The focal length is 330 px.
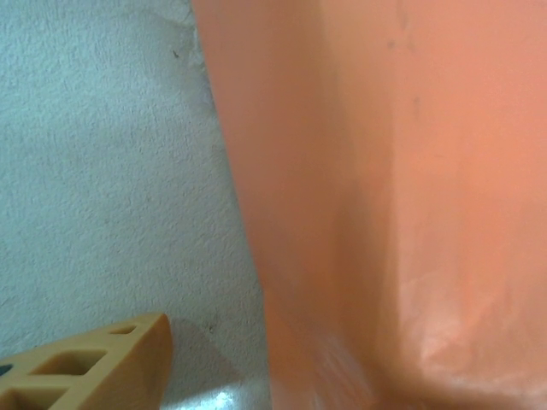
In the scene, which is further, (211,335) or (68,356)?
(211,335)

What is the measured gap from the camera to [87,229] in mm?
91

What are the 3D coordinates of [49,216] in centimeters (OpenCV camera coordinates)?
(-5.9, 0.4, 8.8)

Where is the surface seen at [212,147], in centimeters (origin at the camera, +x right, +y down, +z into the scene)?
(-1.7, -1.7, 10.1)

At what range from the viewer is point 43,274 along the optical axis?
8.8cm

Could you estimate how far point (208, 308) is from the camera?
10.0cm

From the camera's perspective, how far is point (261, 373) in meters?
0.105

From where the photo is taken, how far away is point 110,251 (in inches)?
3.65

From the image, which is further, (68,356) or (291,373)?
(291,373)

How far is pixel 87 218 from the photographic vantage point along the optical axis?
3.59 inches

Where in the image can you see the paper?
(393, 188)

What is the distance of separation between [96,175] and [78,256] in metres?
0.023

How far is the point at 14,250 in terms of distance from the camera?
3.39 inches

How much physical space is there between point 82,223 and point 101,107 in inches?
1.28

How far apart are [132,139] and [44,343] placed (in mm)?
60

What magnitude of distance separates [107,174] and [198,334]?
53 millimetres

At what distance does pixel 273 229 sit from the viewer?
10.0cm
